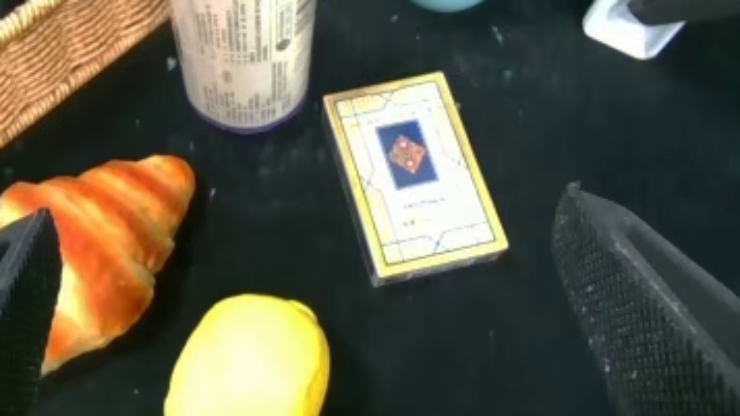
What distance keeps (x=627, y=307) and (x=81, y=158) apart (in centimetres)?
29.0

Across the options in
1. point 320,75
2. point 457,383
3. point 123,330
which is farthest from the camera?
point 320,75

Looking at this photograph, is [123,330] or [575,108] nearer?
[123,330]

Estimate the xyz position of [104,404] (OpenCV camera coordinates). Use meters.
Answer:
(-0.117, 0.087, 0.277)

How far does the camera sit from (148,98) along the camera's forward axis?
0.343 m

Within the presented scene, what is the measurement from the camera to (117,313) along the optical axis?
0.268 metres

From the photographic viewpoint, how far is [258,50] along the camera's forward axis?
0.280 metres

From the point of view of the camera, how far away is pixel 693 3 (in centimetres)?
33.1

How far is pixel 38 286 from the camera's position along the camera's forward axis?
0.326 feet

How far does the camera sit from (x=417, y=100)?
0.342 metres

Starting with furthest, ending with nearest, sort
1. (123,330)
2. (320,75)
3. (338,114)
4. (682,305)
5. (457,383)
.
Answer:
(320,75), (338,114), (457,383), (123,330), (682,305)

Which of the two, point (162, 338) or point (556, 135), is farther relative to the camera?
point (556, 135)

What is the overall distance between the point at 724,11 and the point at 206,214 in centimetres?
24.7

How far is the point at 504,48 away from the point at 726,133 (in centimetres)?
11.9

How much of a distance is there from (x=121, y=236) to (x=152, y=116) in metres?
0.090

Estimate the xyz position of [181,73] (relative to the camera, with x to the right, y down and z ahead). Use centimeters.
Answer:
(-10.2, -7.3, 35.2)

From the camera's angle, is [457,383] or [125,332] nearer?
[125,332]

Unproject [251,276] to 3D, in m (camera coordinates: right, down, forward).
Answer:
(-0.056, 0.032, 0.311)

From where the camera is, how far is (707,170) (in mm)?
368

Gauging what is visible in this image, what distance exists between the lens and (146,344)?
291 millimetres

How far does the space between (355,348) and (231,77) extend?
134 mm

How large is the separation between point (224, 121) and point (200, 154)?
0.022 meters

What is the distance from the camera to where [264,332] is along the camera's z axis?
249 mm
